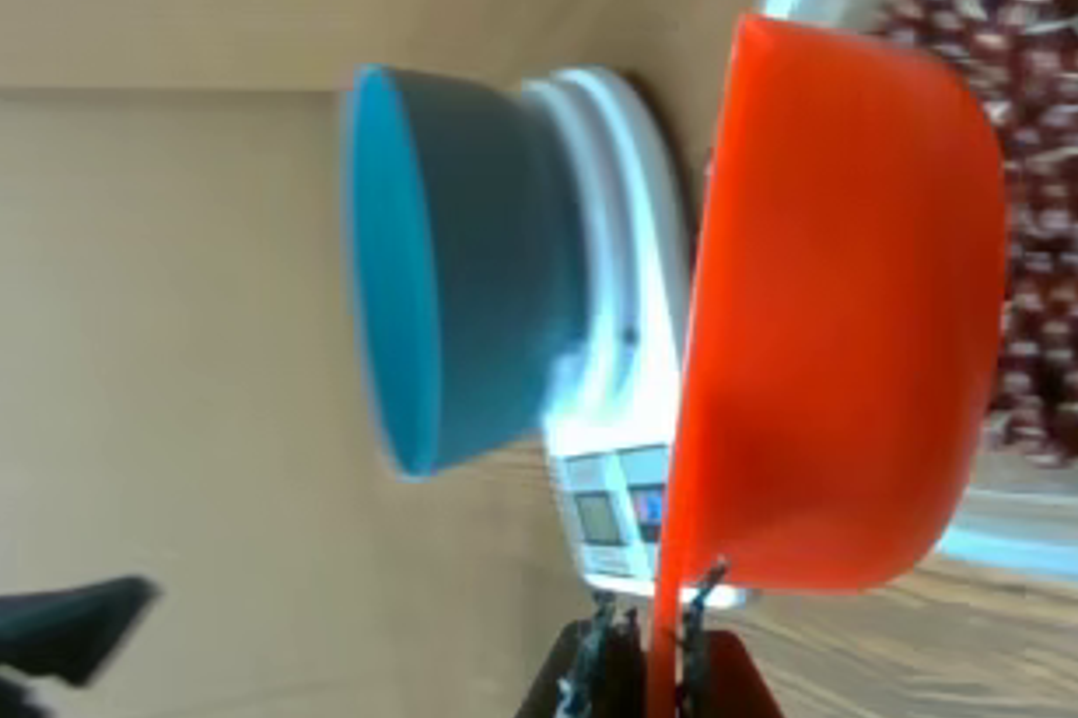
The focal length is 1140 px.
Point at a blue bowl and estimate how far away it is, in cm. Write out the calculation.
Location: (467, 257)
Opposite edges: (447, 80), (488, 449)
Apparent size = √((488 − 447)² + (449 − 80)²) = 371 px
Actual size ≈ 13.7 cm
Depth = focal length × actual size / apparent size = 1140 × 13.7 / 371 = 42.1 cm
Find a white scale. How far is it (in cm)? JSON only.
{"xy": [614, 380], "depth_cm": 43.9}
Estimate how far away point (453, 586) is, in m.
0.867
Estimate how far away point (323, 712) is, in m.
1.156
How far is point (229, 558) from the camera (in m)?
1.137
